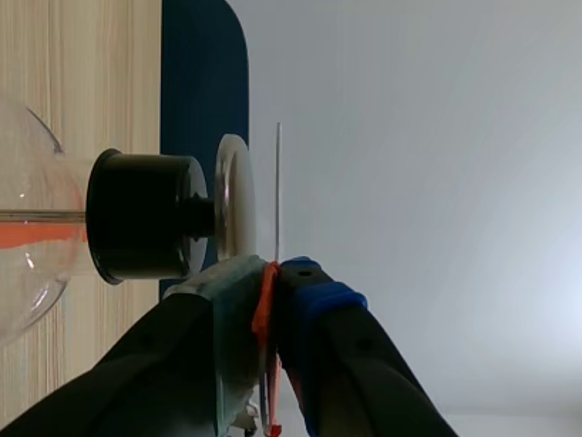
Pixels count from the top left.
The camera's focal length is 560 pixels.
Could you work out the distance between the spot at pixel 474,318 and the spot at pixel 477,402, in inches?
30.1 inches
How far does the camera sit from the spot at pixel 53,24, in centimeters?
36.3 centimeters
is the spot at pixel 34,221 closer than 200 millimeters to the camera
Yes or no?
yes
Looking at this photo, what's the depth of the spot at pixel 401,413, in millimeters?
72 millimeters
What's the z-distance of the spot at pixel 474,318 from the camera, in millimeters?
1814 millimeters
